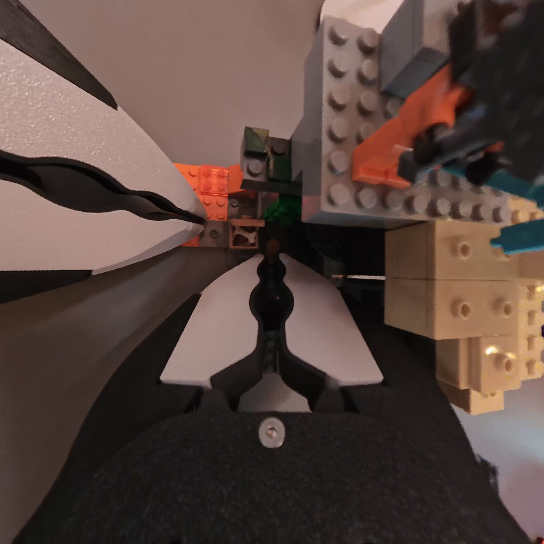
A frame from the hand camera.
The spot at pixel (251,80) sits 14.7 cm from the camera.
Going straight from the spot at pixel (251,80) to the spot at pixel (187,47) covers 4.0 cm.
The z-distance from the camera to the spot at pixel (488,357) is 6.4 cm.
